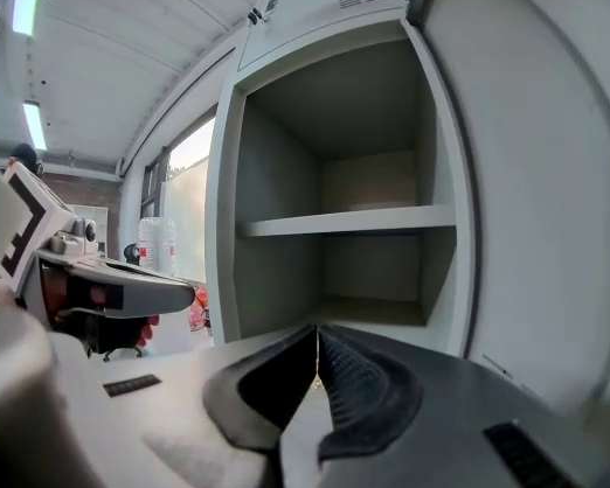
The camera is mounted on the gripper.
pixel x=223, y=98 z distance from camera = 20.9 cm
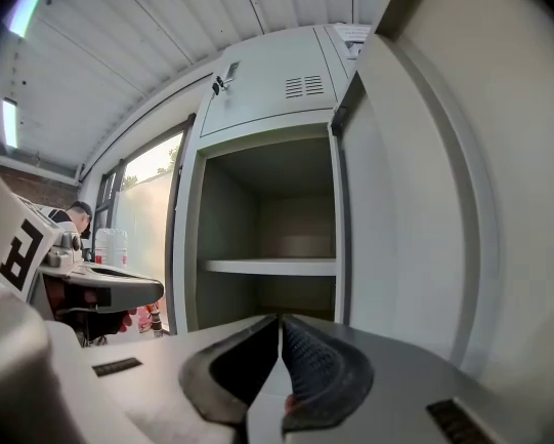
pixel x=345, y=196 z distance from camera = 18.1 cm
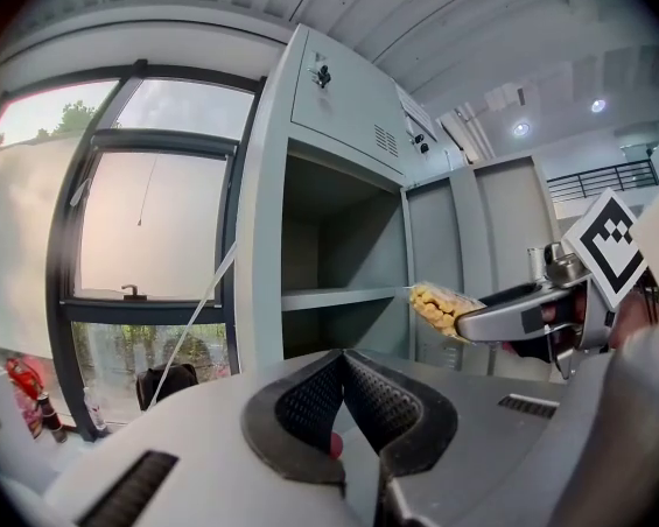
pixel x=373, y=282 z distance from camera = 41.8 cm
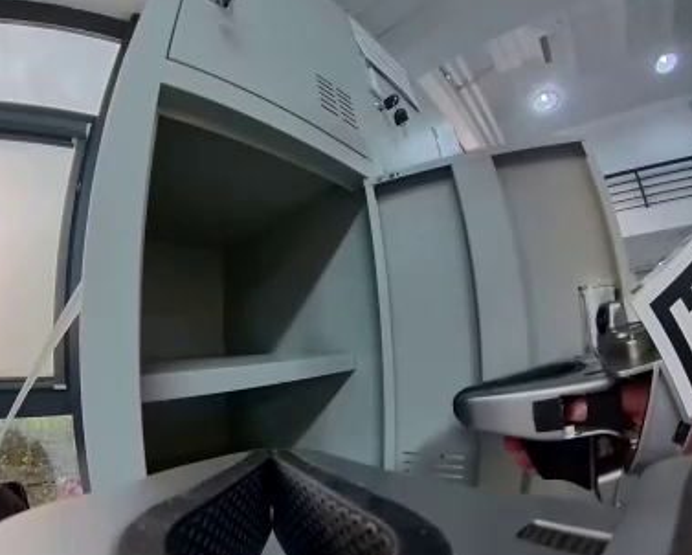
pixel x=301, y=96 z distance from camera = 27.5 cm
